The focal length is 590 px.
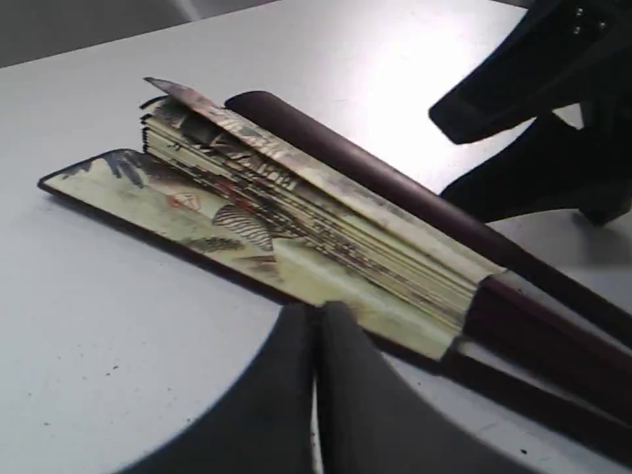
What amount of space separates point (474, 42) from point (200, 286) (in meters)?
0.436

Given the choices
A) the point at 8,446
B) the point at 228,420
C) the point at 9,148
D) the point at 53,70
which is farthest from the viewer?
the point at 53,70

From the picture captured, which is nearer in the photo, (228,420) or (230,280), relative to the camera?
(228,420)

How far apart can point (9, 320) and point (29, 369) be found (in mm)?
28

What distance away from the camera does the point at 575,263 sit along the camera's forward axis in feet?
0.946

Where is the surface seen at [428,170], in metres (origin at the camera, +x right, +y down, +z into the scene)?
(0.068, -0.040, 0.356)

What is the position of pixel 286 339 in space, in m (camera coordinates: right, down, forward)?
(-0.005, 0.017, 0.099)

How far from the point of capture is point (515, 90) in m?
0.201

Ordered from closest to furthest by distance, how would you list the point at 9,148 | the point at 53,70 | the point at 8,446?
the point at 8,446 → the point at 9,148 → the point at 53,70

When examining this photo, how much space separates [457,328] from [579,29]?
0.360 ft

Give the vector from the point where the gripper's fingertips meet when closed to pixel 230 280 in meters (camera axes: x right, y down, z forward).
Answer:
(-0.037, -0.003, 0.133)

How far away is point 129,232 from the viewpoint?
277 mm

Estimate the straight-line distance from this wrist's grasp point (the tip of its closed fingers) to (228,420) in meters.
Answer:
0.050

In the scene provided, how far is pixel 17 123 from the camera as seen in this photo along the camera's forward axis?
1.160 ft

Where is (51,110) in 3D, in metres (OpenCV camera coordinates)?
(-0.168, -0.080, 0.373)

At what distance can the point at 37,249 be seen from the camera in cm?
26.1

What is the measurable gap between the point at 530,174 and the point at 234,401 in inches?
8.14

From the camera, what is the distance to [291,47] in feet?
1.704

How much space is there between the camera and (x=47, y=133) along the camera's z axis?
0.346m

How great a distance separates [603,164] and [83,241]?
225mm

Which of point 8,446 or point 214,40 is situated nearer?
point 8,446

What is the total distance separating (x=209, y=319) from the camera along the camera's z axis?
235 mm

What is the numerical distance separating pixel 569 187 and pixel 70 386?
205mm

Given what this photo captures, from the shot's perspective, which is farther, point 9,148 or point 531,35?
point 9,148

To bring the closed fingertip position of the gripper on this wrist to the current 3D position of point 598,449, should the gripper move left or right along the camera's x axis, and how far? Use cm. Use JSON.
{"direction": "right", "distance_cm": 9.2}

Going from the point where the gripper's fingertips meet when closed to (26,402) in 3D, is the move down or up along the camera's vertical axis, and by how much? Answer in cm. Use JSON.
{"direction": "down", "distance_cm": 3.2}

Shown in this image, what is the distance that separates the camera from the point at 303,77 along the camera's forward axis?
1.516 feet
